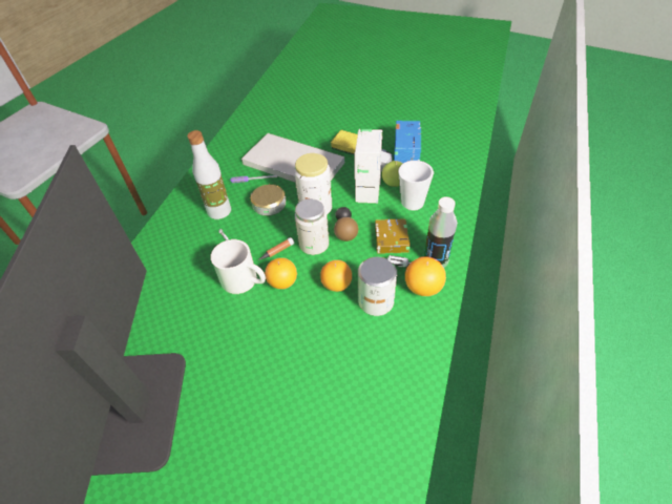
Operator: What is the depth separation between the monitor near 71,356 and the jar near 313,179, the farther of the two, in millimetres? Format: JSON
Robot: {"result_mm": 417}
Operator: How far off is point 321,36 from whoever took this picture, in millimetres? Format: JSON
Robot: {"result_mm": 1781}
Operator: Quick one: depth of the sponge near 344,143, in millimetres? Format: JSON
Robot: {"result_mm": 1312}
Operator: Can you tell how far the bottle near 208,179 is from the camera, in millimetres? Format: JSON
Robot: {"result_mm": 1078}
